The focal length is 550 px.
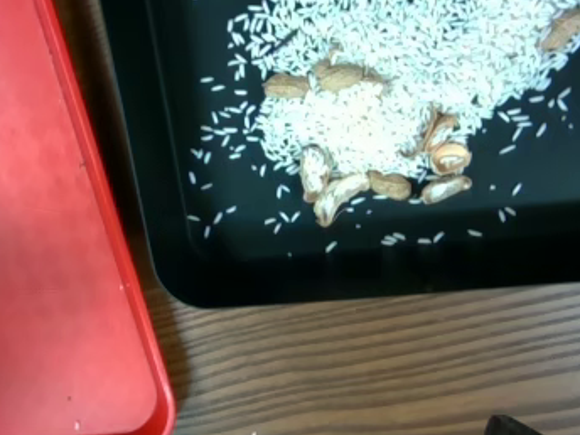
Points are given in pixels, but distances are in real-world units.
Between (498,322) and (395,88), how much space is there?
0.137 metres

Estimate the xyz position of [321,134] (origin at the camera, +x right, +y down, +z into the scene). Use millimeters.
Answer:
(14, -41, 274)

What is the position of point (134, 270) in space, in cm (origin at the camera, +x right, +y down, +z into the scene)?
(-8.5, 2.9, 28.9)

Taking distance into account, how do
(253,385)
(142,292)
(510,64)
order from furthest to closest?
(253,385) > (142,292) > (510,64)

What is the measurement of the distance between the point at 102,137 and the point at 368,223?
0.146 metres

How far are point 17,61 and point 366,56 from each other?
0.576ft

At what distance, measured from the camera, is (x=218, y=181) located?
0.285m

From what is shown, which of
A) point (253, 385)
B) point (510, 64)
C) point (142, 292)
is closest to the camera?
point (510, 64)

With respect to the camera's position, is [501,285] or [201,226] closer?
[501,285]

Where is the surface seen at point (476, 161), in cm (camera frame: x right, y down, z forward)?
(8.8, -2.7, 27.8)

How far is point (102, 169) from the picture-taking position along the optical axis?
0.896 feet

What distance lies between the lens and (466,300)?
0.302m

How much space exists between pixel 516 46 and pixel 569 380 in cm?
17.9

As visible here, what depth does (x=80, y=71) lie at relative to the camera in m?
0.272

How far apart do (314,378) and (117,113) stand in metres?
0.186

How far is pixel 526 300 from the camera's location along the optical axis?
0.986 feet

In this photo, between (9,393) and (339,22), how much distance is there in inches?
11.83

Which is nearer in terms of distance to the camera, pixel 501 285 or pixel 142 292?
pixel 501 285

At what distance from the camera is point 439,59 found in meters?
0.263

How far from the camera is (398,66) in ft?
0.867

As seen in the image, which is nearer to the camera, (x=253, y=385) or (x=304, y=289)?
(x=304, y=289)

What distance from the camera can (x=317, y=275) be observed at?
11.45 inches

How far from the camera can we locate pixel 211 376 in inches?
12.72
